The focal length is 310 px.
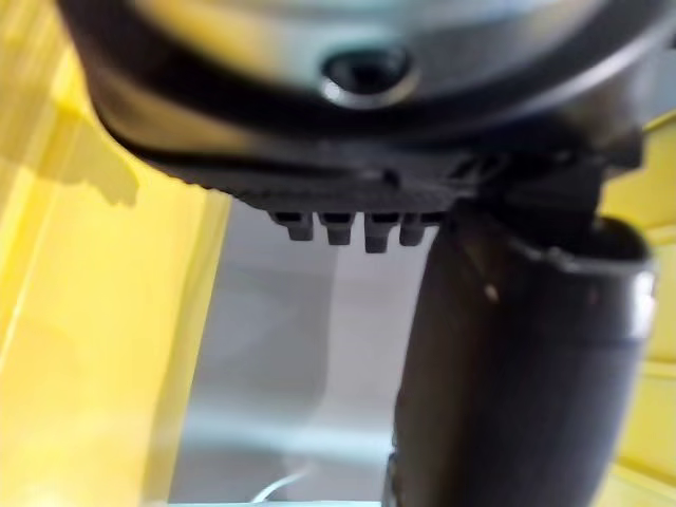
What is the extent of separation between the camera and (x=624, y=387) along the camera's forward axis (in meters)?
0.045

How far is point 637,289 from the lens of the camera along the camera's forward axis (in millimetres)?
41

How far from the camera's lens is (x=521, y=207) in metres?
0.052

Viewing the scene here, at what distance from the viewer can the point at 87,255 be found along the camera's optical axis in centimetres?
14.3

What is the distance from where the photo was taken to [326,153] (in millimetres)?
50

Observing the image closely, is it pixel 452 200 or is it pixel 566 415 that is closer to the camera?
pixel 566 415

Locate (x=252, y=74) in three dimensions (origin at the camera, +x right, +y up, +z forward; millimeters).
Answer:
(-14, 27, 44)

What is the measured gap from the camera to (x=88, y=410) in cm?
15.2

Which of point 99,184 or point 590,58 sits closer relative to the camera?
point 590,58

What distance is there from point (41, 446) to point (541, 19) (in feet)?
0.653

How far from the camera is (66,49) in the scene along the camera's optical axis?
0.374 feet

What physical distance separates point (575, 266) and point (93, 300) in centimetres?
18.9

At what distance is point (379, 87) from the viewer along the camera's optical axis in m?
0.045

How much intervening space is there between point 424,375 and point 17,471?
0.168 metres

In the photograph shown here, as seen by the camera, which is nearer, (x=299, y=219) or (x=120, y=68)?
(x=120, y=68)

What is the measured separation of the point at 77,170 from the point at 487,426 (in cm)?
17.1

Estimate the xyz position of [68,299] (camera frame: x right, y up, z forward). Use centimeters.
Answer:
(-12.3, -1.3, 13.5)
